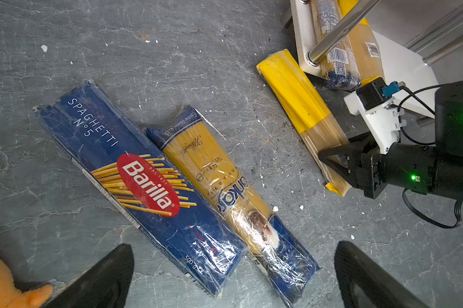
Measuring x from the photo's centre, increasing to the right, is the spaghetti bag at x=302, y=107's horizontal error positive or negative?
1) negative
2) positive
2
If the wrist turned the camera toward the dark blue box at x=144, y=184, would it be turning left or right?
1) left
2) right
1
